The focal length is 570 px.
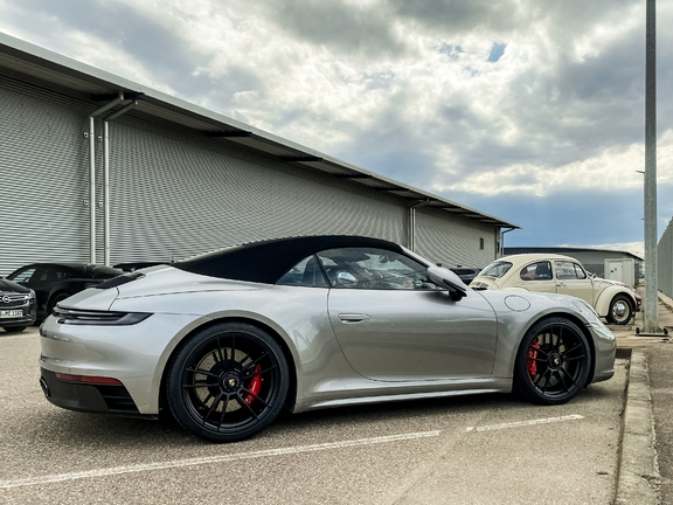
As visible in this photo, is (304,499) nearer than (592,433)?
Yes

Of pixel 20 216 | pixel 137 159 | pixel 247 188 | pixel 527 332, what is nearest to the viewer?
pixel 527 332

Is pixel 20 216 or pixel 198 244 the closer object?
pixel 20 216

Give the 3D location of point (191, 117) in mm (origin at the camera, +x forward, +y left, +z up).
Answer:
(16939, 4314, 4005)

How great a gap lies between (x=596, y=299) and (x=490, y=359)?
8856 mm

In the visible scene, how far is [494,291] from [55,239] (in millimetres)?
13296

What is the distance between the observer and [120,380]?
10.3 feet

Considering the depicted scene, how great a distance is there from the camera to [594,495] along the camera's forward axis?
101 inches

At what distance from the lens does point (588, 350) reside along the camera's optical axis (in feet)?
14.6

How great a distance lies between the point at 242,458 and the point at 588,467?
1.83 m

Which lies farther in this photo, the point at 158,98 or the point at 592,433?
the point at 158,98

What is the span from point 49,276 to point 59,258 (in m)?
2.81

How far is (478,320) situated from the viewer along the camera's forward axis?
4060 millimetres

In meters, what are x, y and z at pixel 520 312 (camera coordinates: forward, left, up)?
(4.24, -1.38, -0.45)

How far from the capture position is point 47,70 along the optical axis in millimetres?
13318

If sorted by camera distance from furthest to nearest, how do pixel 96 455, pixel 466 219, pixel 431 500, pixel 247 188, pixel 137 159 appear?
pixel 466 219
pixel 247 188
pixel 137 159
pixel 96 455
pixel 431 500

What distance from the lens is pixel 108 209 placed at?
15.3m

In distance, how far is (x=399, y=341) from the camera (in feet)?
12.4

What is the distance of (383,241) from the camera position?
4.12 m

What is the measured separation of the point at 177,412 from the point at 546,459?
2.05m

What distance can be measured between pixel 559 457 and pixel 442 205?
3318 centimetres

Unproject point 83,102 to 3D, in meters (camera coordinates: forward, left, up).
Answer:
(15.19, 6.71, 3.99)

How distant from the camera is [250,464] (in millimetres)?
3007
